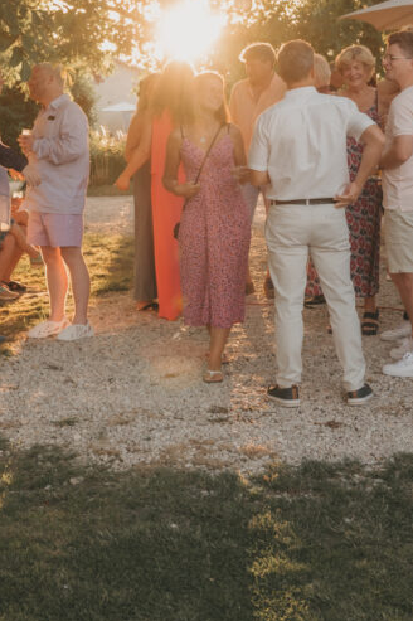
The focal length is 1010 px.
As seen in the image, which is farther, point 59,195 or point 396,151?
point 59,195

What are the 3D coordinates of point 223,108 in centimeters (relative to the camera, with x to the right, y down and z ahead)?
(11, -124, 617)

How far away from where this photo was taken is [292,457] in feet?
16.0

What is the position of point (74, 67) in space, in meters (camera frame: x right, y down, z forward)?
(-3.24, -5.96, 24.36)

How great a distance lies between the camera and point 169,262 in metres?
7.86

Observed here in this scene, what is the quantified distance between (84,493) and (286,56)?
2.53 meters

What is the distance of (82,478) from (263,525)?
1.00 meters

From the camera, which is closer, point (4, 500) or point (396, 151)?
point (4, 500)

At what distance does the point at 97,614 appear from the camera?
3417mm

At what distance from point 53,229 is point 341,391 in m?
2.53

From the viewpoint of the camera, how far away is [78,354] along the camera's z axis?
7.05 metres

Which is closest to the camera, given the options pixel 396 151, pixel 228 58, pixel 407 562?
pixel 407 562

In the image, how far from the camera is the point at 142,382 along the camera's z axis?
6.30m

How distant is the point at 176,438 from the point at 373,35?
681 inches

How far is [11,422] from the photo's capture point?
555cm

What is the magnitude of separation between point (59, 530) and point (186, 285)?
251 centimetres

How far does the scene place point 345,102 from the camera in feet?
17.7

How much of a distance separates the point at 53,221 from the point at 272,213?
2.31 metres

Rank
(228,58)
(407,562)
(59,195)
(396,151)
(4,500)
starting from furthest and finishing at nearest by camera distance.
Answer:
(228,58) → (59,195) → (396,151) → (4,500) → (407,562)

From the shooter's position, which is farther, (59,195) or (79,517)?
(59,195)

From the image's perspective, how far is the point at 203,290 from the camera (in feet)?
20.7

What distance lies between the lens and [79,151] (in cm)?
726

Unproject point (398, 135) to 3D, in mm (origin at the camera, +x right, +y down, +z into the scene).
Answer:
(1127, -1024, 5876)
